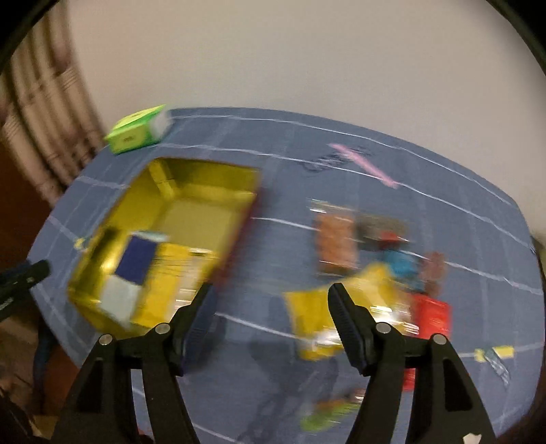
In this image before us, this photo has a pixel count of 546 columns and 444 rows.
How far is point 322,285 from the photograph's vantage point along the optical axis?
8.38 inches

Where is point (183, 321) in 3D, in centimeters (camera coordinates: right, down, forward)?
(-3.6, 3.7, 7.5)

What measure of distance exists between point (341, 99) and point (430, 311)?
413mm

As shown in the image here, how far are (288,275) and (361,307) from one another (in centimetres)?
13.6

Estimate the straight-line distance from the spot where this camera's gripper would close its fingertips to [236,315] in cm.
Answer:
9.0

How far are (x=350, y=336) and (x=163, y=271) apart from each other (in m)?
0.196

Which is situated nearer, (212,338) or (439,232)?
(212,338)

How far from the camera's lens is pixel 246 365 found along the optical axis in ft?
0.555

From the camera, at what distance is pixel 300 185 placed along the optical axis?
0.292 metres

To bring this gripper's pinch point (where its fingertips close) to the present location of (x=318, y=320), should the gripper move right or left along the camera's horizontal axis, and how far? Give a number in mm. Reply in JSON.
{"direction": "right", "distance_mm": 42}

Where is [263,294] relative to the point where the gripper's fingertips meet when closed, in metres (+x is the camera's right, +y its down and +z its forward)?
(-0.010, 0.028, 0.080)

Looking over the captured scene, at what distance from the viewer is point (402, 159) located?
33.1 centimetres

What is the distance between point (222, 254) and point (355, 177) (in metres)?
0.233

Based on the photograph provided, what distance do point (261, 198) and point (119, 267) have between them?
0.205 metres

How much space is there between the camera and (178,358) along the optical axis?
0.059 metres

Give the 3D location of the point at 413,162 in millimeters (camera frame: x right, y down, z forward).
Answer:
(275, -136, 327)

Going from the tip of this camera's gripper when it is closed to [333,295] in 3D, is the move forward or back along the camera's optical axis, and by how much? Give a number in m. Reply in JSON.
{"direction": "back", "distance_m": 0.029}

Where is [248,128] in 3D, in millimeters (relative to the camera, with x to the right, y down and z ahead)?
(-45, -205, 382)

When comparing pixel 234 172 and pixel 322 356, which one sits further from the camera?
pixel 234 172

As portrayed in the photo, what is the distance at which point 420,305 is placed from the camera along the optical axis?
17.4 cm

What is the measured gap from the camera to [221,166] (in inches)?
9.93

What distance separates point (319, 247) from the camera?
22.0 centimetres

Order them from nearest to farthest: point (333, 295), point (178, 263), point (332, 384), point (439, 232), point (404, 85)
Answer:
point (333, 295) → point (332, 384) → point (178, 263) → point (439, 232) → point (404, 85)

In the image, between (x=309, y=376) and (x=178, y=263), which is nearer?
(x=309, y=376)

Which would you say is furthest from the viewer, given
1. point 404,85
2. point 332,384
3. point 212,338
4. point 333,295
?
point 404,85

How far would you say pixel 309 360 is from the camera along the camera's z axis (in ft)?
0.558

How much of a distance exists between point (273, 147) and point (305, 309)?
0.269 meters
